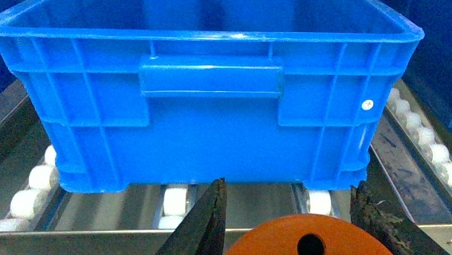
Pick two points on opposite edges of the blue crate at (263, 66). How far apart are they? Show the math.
Physical size: about 29.6 cm
Edge pixels: (11, 70), (405, 65)
Size in pixels = sqrt((405 - 11)^2 + (70 - 65)^2) = 394 px
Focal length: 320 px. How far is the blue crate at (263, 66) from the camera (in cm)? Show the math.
Depth = focal length * physical size / size in pixels = 320 * 29.6 / 394 = 24.0 cm
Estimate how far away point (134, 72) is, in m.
0.230
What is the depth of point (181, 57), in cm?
22.8
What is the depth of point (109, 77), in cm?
23.9
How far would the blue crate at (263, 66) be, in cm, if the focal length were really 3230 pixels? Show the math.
Depth = focal length * physical size / size in pixels = 3230 * 29.6 / 394 = 242.7 cm
